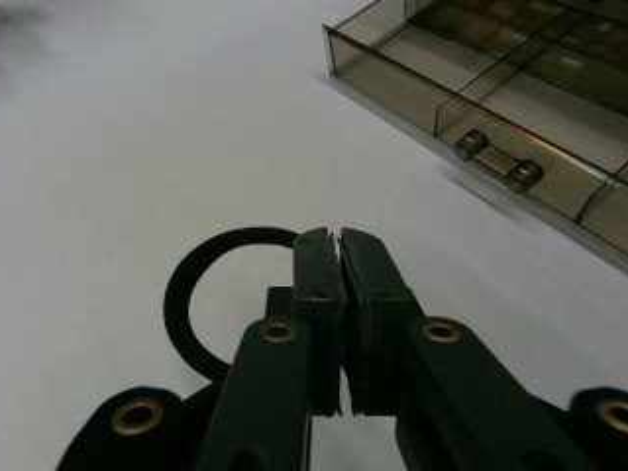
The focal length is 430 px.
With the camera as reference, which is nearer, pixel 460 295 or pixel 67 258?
pixel 460 295

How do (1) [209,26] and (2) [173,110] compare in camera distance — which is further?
(1) [209,26]

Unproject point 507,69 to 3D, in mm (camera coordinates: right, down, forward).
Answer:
(95, -82, 214)

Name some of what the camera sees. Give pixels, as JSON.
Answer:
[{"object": "black ring", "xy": [207, 295]}]

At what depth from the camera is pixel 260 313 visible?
0.167m

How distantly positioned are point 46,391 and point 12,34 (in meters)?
0.324

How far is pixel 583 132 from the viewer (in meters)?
0.197

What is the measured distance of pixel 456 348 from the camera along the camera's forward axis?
2.62 inches

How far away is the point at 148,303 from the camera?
0.176m

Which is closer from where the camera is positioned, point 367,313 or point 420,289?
point 367,313

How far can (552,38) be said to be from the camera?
0.665ft

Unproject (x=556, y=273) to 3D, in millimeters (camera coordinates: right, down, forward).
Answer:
(90, 14, 161)

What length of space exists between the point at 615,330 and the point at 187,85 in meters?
0.248

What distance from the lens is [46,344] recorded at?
17.1 centimetres

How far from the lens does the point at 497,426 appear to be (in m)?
0.051

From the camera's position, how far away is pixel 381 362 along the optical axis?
0.252 ft

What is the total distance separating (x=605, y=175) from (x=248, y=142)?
15.7 cm

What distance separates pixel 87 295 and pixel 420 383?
0.165 metres
